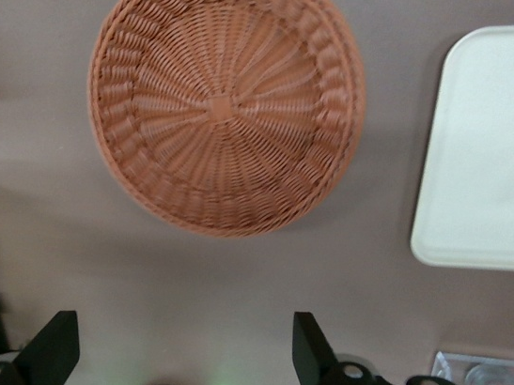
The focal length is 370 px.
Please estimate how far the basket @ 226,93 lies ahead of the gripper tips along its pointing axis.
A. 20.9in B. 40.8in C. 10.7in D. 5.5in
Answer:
C
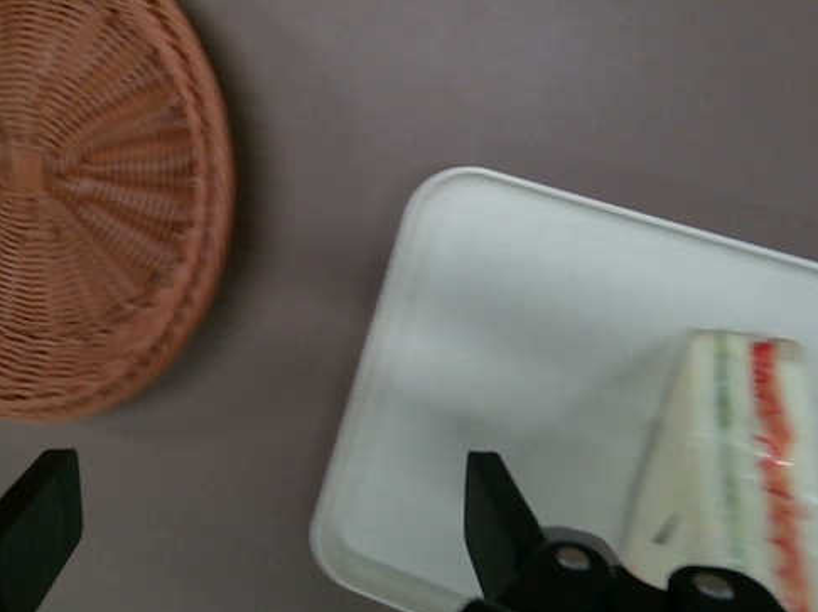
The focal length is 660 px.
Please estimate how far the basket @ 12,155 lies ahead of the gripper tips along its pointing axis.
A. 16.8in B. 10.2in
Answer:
B
